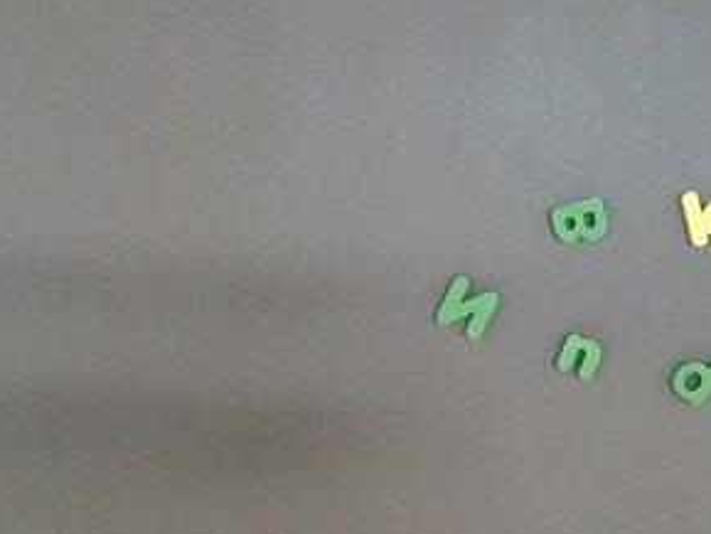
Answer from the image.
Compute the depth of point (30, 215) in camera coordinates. Approx. 60.0 cm
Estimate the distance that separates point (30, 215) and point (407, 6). Approx. 26.4 cm
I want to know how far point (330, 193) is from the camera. Approx. 58.5 cm
